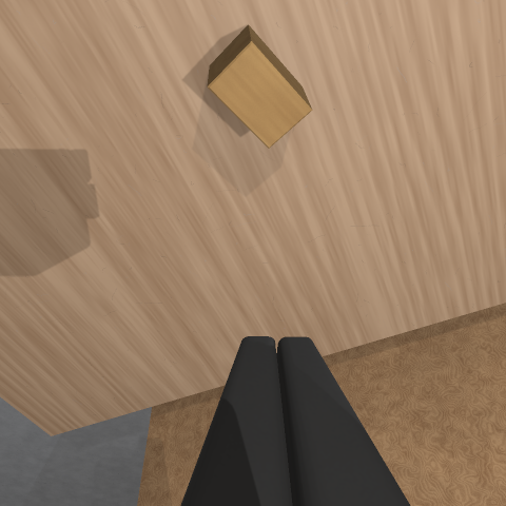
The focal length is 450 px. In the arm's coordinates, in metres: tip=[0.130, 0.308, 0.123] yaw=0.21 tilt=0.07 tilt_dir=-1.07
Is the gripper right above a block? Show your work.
Block: at (257, 88)
Where the gripper would land: (245, 91)
Offset right in the image ≈ 0.007 m
Offset up in the image ≈ 0.001 m
Image right, in the arm's axes = (cos(yaw), sin(yaw)) = (cos(0.21), sin(0.21)) = (0.978, 0.208)
Image up, in the arm's axes = (-sin(yaw), cos(yaw)) = (-0.208, 0.978)
Move = offset right · image right + offset up · image up = 0.007 · (0.978, 0.208) + 0.001 · (-0.208, 0.978) = (0.007, 0.002) m
Goal = tip + move = (0.130, 0.308) + (0.007, 0.002) = (0.137, 0.310) m
Length of the move = √(0.007² + 0.002²) = 0.007 m
Lined up (within 0.02 m)? 0.007 < 0.02, so yes
